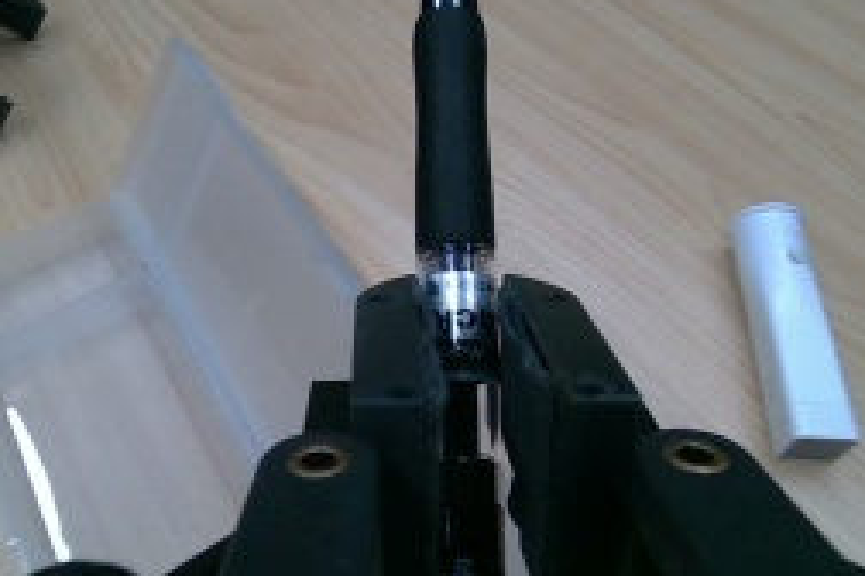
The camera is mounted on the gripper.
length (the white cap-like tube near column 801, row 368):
9 cm.
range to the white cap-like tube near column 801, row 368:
23 cm.
